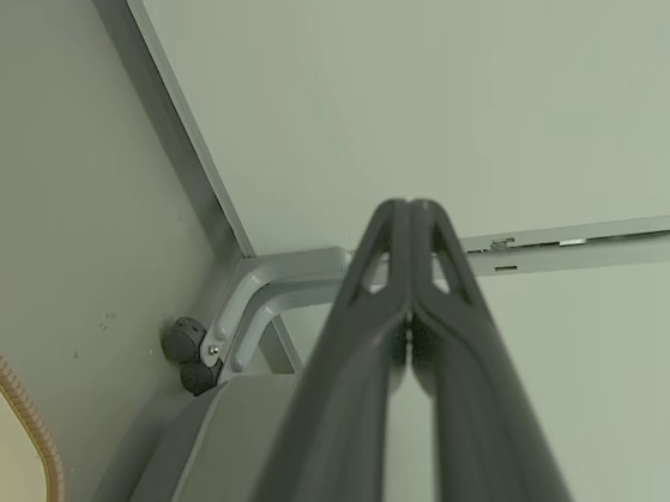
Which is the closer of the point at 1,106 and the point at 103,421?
the point at 1,106

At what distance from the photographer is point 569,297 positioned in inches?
37.18

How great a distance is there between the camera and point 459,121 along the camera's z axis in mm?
777

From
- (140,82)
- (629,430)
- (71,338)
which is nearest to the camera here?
(71,338)

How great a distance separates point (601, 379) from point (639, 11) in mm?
680

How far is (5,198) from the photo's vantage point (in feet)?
2.109

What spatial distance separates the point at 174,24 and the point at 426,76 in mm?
338

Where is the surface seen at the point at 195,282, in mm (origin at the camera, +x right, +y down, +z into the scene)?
(-221, 47, 974)

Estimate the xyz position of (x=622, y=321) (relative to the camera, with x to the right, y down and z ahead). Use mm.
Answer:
(484, 120, 959)

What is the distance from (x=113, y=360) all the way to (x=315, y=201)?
0.352 metres

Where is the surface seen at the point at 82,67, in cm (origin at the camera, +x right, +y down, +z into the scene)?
(-32.5, -23.8, 75.9)

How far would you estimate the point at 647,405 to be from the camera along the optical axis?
1.083 m

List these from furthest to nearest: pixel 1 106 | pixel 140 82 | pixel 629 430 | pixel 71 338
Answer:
pixel 629 430 > pixel 140 82 > pixel 71 338 > pixel 1 106

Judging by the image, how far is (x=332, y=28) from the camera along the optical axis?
0.725 metres

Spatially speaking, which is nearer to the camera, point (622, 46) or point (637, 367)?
point (622, 46)

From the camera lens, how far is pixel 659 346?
3.224 ft

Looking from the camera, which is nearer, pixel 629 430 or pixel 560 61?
pixel 560 61

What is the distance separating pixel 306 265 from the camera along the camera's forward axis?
3.212 ft

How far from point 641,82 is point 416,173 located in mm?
326

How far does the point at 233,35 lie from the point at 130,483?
593 millimetres

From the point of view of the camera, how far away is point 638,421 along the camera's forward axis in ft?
3.656

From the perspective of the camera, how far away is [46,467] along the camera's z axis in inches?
18.90

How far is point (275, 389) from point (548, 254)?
1.513 feet
